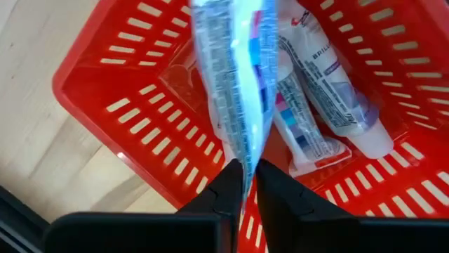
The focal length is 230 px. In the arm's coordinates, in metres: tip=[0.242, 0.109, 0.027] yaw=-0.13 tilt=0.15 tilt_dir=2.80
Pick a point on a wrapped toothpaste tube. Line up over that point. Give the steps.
Wrapped toothpaste tube: pixel (235, 84)
Going straight down, the gripper lands at: (251, 141)
Offset right in the picture: about -0.004 m
Offset up in the picture: about 0.043 m
Picture right, in the arm's axes = (cos(yaw), sin(yaw)) = (cos(-0.13), sin(-0.13)) = (0.992, -0.130)
Picture up, in the arm's axes = (-sin(yaw), cos(yaw)) = (0.130, 0.992)
Move = offset right * picture right + offset up * picture up = -0.004 * (0.992, -0.130) + 0.043 * (0.130, 0.992) = (0.002, 0.043) m
Goal = tip + move = (0.242, 0.109) + (0.002, 0.043) = (0.244, 0.152) m
Length of the move = sqrt(0.002^2 + 0.043^2) = 0.043 m
Lined up to begin with (within 0.02 m)? 0.043 >= 0.02, so no
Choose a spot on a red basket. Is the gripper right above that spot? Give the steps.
Red basket: pixel (134, 105)
Going straight down, the gripper lands at: (251, 141)
Offset right in the picture: about -0.057 m
Offset up in the picture: about 0.028 m
Picture right, in the arm's axes = (cos(yaw), sin(yaw)) = (cos(-0.13), sin(-0.13)) = (0.992, -0.130)
Picture up, in the arm's axes = (-sin(yaw), cos(yaw)) = (0.130, 0.992)
Move = offset right * picture right + offset up * picture up = -0.057 * (0.992, -0.130) + 0.028 * (0.130, 0.992) = (-0.053, 0.035) m
Goal = tip + move = (0.242, 0.109) + (-0.053, 0.035) = (0.189, 0.144) m
Length of the move = sqrt((-0.053)^2 + 0.035^2) = 0.064 m
Lined up (within 0.02 m)? 0.064 >= 0.02, so no
